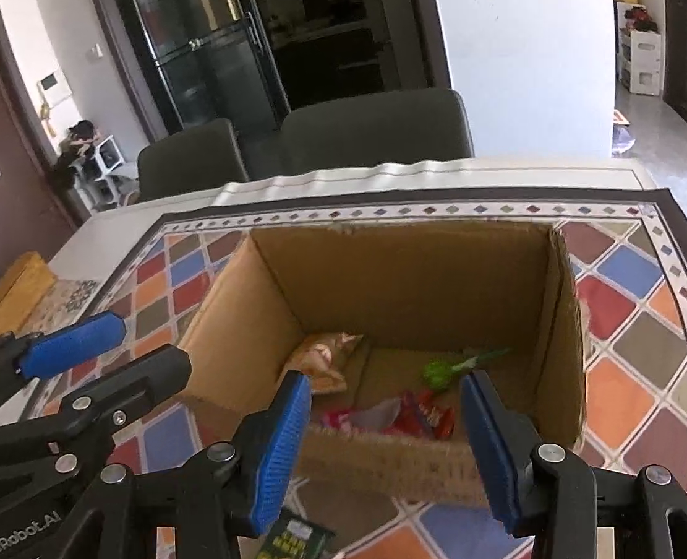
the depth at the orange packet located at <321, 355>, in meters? 0.318
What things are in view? Cardboard box, packets, green item, table, chairs, gripper fingers
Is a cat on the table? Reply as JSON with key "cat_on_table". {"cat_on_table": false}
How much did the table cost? Can't tell from the photo
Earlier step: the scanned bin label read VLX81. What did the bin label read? The bin label read VLX81.
